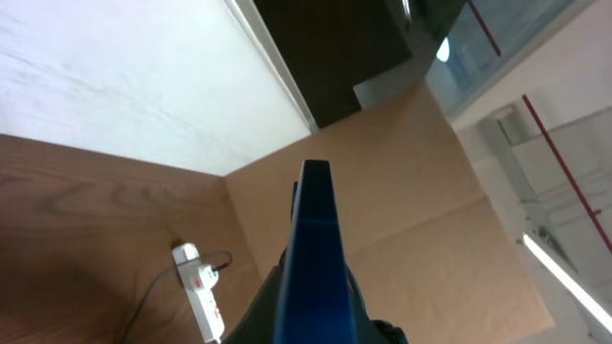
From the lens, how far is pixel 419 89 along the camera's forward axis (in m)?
0.99

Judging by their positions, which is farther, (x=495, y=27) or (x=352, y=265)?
(x=495, y=27)

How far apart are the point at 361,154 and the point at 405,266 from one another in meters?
0.38

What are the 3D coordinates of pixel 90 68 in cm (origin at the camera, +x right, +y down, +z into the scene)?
(-26.2, -12.5, 37.0)

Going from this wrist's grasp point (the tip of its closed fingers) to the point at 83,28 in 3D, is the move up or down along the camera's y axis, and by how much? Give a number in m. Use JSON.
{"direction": "up", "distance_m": 0.181}

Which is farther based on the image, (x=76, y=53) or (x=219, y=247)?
(x=219, y=247)

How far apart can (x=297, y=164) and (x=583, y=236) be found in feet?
9.36

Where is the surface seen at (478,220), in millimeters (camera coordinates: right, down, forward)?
(509, 143, 922)

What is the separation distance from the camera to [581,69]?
7.278 feet

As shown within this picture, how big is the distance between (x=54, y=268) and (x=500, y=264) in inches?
40.71

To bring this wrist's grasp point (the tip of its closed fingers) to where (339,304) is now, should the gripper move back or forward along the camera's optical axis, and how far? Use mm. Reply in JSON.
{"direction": "back", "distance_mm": 35}

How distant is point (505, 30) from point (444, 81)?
0.63 m

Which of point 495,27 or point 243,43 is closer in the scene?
point 243,43

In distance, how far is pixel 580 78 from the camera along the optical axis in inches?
88.48

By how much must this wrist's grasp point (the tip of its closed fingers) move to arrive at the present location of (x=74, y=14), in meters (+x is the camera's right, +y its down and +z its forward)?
(-0.225, -0.186, 0.202)

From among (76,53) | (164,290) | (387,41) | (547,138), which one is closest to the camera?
(76,53)

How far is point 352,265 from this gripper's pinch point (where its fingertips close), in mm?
943

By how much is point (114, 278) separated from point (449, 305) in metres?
0.88

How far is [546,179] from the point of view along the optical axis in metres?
2.70

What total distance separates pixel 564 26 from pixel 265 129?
1.34 meters

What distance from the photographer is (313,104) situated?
972 millimetres

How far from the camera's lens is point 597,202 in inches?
100.32

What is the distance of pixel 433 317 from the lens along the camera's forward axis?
0.92 m

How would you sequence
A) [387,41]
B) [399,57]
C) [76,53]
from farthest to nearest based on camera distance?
[399,57] > [387,41] > [76,53]

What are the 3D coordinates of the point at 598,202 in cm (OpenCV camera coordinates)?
(240.3, 24.8, 254.7)

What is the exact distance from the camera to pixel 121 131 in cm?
53.7

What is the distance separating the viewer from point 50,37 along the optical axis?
310 millimetres
